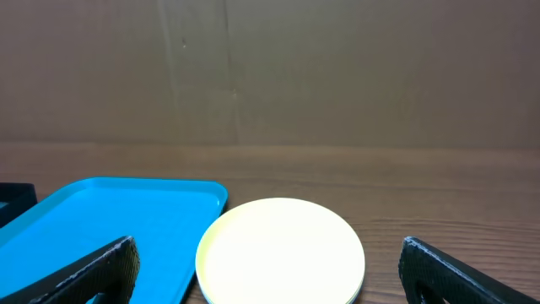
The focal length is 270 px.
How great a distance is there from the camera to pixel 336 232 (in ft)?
1.098

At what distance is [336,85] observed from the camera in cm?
57.4

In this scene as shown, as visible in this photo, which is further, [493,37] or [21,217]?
[493,37]

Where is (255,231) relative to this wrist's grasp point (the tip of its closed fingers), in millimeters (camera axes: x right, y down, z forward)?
(-16, 69, 259)

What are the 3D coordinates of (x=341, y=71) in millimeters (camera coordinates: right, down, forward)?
(151, -163, 560)

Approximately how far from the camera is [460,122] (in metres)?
0.566

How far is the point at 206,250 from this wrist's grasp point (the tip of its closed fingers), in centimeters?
24.4

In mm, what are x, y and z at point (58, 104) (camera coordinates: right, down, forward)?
(-539, -120, 700)

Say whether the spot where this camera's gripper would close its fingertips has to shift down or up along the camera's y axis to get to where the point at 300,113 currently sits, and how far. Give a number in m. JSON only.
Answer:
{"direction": "up", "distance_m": 0.118}

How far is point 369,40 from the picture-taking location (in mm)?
529

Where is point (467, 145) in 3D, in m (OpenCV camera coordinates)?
(0.429, -0.011, 0.583)

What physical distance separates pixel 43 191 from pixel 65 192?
2.87 inches

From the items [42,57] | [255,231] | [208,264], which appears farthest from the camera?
[42,57]

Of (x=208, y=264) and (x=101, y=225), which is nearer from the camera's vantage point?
(x=208, y=264)

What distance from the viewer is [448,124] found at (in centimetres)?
57.1

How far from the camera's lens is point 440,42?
512mm

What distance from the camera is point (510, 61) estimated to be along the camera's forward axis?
50.7 centimetres

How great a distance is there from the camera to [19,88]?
0.699 m

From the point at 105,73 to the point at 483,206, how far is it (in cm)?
79.3

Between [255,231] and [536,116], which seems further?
[536,116]

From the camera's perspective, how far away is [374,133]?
0.603 m

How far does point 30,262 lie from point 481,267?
1.768ft

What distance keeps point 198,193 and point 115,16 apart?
0.437m

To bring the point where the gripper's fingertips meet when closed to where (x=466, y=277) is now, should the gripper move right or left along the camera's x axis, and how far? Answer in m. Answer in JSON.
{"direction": "right", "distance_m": 0.048}

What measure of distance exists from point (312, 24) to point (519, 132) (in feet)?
1.565

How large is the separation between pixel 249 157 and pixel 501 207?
43.6 centimetres

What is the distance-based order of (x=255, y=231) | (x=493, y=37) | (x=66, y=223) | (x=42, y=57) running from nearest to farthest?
1. (x=255, y=231)
2. (x=66, y=223)
3. (x=493, y=37)
4. (x=42, y=57)
